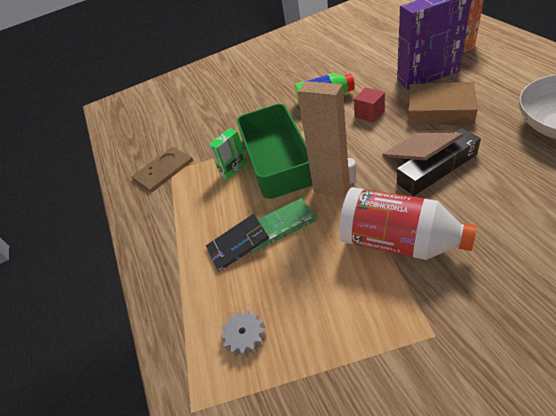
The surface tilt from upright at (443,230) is 41°.
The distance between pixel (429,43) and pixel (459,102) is 0.120 m.
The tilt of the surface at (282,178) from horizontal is 90°.
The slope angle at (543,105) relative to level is 32°.
